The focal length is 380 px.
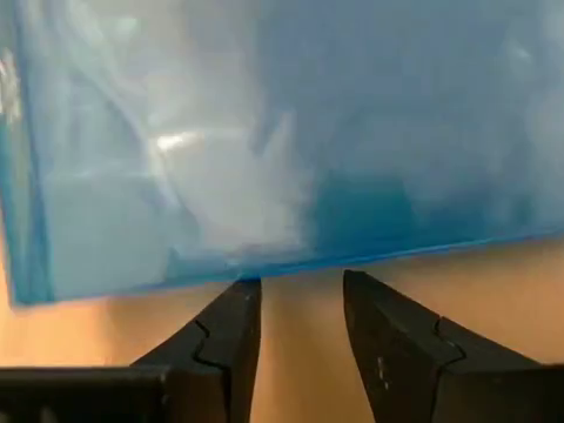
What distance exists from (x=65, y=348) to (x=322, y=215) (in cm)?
11.0

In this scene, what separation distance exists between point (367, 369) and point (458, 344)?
0.030 m

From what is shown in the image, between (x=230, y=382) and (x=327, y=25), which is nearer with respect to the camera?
(x=230, y=382)

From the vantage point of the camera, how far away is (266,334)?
4.68 inches

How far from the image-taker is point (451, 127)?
4.84 inches

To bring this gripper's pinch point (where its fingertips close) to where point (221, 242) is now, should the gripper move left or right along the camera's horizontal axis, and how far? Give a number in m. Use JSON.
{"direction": "left", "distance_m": 0.026}

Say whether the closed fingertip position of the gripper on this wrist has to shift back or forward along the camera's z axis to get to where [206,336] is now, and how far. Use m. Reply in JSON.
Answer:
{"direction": "back", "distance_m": 0.042}

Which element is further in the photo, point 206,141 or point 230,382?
point 206,141

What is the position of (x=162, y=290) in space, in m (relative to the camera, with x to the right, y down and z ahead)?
(-0.043, 0.029, 0.135)

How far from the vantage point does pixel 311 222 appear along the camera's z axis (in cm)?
12.6

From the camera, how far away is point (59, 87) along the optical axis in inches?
6.35

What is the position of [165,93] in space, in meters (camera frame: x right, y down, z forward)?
(-0.048, -0.049, 0.155)

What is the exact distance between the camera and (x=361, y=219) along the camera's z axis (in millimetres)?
121

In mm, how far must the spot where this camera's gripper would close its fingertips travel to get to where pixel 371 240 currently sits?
27

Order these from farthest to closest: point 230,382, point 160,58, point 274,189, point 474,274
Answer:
point 160,58, point 274,189, point 474,274, point 230,382

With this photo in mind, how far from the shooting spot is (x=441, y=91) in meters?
0.127

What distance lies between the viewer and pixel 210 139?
14.6cm

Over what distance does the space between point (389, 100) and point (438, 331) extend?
8.5cm

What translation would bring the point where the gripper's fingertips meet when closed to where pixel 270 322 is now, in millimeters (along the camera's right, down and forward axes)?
(-8, 15, 10)

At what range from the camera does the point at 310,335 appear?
115mm

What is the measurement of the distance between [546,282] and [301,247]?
0.068m

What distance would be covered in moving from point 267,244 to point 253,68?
70mm

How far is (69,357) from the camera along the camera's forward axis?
5.43 inches

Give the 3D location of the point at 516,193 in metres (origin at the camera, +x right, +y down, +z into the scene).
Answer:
(0.067, -0.005, 0.111)

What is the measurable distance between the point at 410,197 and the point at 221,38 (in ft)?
0.329

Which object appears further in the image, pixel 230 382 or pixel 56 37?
pixel 56 37

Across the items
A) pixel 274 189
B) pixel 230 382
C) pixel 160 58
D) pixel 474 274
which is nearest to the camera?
pixel 230 382
